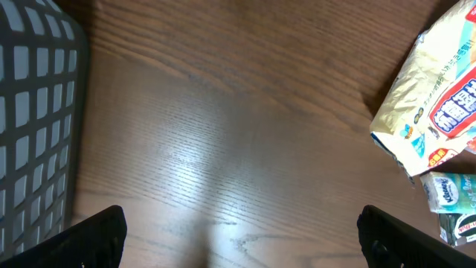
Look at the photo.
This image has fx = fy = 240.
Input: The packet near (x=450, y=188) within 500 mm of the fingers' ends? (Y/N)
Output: Y
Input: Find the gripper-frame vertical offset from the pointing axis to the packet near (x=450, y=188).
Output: down by 130 mm
